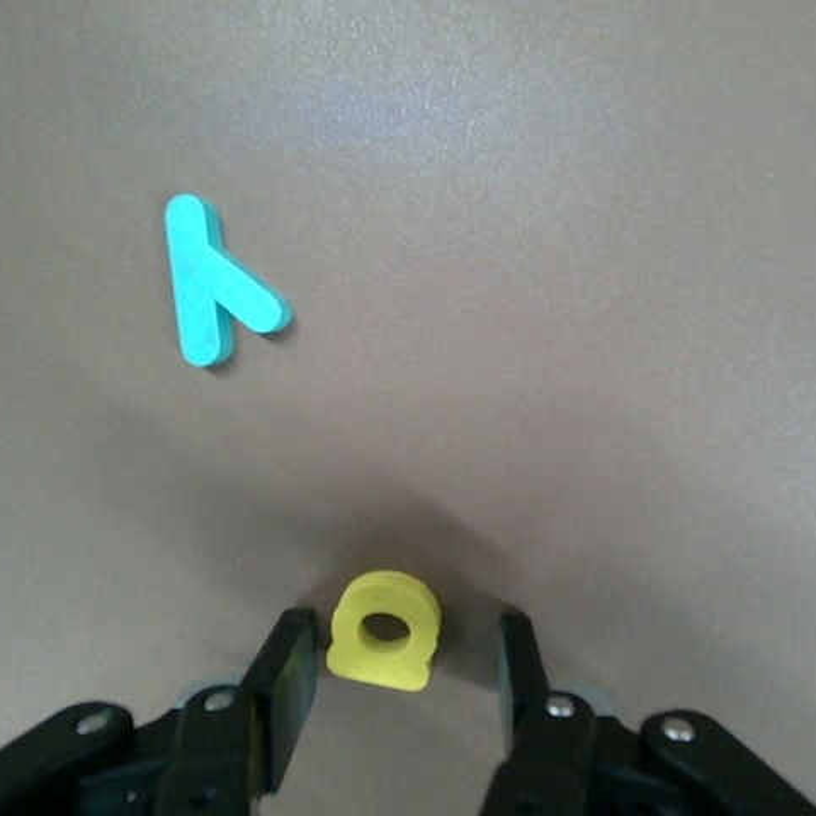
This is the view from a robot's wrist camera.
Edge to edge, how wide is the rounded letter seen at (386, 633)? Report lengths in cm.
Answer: 2.5 cm
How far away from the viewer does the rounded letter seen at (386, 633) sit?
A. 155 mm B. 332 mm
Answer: A.
